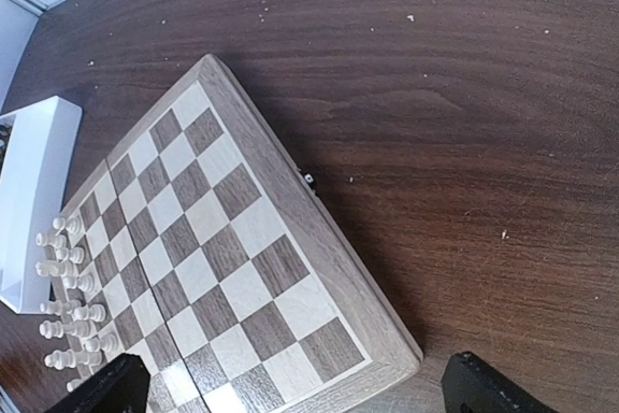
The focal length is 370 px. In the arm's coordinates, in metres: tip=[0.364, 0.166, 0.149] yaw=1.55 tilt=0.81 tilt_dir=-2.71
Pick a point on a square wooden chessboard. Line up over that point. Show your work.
Square wooden chessboard: pixel (257, 321)
Where the gripper would land: (379, 336)
Gap right in the picture: about -0.077 m
Gap up in the picture: about 0.009 m
Picture right, in the arm's axes = (cos(yaw), sin(yaw)) = (cos(1.55), sin(1.55)) = (0.021, 1.000)
Picture up, in the arm's axes = (-sin(yaw), cos(yaw)) = (-1.000, 0.021)
Move = gap right * picture right + gap up * picture up = -0.077 * (0.021, 1.000) + 0.009 * (-1.000, 0.021) = (-0.011, -0.077) m
Goal = tip + move = (0.364, 0.166) + (-0.011, -0.077) = (0.353, 0.089) m
Length of the move = sqrt((-0.011)^2 + (-0.077)^2) = 0.078 m
Lined up before the move (within 0.02 m)? 0.078 >= 0.02, so no
